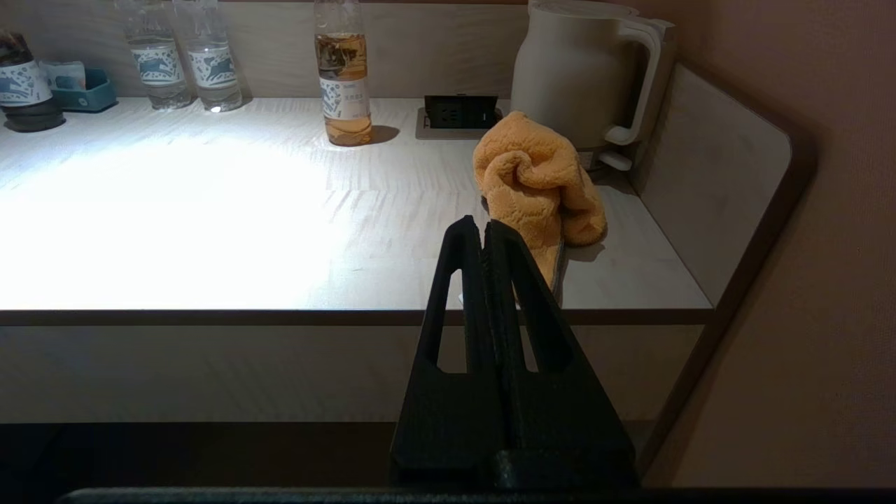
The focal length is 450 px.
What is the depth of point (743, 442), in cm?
39.8
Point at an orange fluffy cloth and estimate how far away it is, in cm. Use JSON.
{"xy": [540, 191], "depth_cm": 41.2}
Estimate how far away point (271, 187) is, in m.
0.54
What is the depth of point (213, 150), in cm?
62.0
